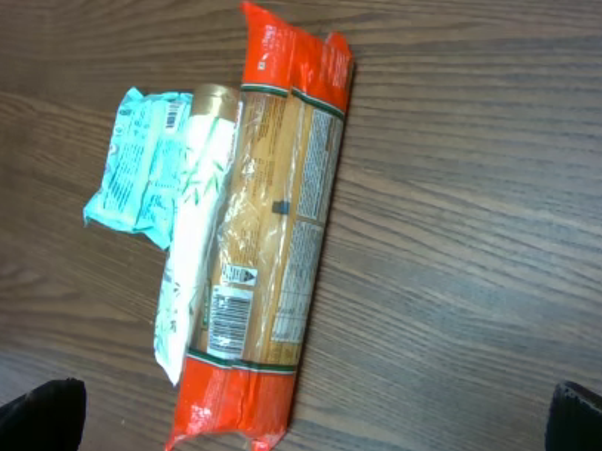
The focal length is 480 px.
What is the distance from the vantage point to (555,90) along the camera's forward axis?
0.306 metres

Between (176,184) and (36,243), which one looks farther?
(36,243)

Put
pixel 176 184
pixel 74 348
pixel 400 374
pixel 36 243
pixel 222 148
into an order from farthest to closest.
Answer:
pixel 36 243, pixel 74 348, pixel 176 184, pixel 222 148, pixel 400 374

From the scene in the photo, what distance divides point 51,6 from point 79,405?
54.5 cm

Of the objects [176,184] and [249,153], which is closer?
[249,153]

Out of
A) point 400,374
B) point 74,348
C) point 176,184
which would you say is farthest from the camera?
point 74,348

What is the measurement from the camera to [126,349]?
0.402 meters

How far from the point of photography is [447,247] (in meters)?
0.316

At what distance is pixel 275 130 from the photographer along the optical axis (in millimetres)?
323

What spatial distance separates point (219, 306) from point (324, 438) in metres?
0.117

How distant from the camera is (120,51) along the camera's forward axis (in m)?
0.464

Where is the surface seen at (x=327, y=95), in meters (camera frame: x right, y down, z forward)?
(0.019, -0.092, 0.339)

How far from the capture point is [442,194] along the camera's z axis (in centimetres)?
32.2

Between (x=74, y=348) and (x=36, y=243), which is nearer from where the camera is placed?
(x=74, y=348)

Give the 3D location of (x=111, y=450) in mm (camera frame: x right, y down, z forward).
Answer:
(-155, 184, 392)

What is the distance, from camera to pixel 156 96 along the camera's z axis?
0.410 m

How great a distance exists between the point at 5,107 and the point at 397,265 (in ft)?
1.487

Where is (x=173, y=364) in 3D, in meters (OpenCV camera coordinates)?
(-0.088, 0.097, 0.334)

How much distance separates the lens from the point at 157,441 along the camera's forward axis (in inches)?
14.82

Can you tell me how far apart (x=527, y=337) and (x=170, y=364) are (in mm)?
237

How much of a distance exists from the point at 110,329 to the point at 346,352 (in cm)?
21.2

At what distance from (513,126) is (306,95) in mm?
139

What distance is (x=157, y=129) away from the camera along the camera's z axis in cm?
39.7
